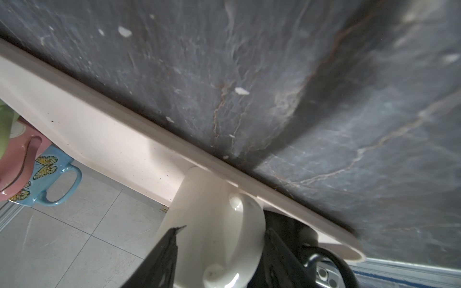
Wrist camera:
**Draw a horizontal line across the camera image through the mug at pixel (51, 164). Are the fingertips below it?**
yes

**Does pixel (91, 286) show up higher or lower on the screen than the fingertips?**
lower

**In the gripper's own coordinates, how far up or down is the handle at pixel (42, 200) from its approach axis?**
down 15.3 centimetres

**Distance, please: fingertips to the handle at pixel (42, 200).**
approx. 43.5 centimetres

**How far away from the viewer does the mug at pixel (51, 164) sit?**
approx. 33.0 centimetres

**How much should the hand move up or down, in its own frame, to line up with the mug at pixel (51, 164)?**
down 9.4 centimetres

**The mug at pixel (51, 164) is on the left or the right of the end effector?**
left

